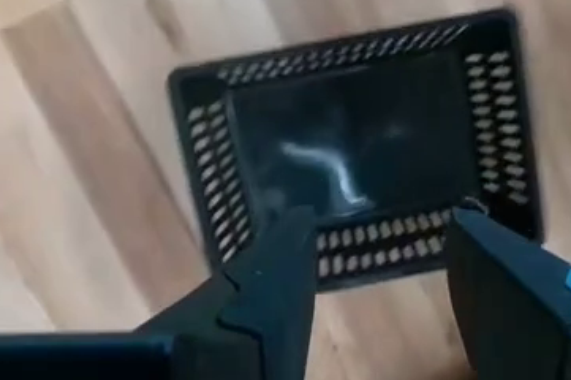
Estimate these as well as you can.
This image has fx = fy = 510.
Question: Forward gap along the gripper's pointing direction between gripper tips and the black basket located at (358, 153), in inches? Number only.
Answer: 6.5

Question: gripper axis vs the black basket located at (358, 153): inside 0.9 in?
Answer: no

